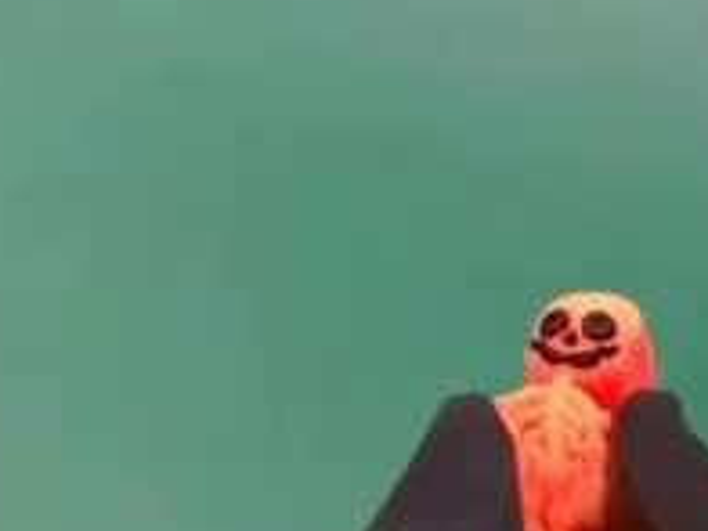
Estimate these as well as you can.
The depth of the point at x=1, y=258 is 27.5 centimetres.
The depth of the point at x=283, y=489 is 22.9 centimetres.
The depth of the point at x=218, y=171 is 29.5 centimetres.
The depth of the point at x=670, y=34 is 33.6 centimetres.
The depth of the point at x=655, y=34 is 33.6 centimetres.
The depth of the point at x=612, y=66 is 32.4 centimetres.
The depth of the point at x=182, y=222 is 28.3 centimetres.
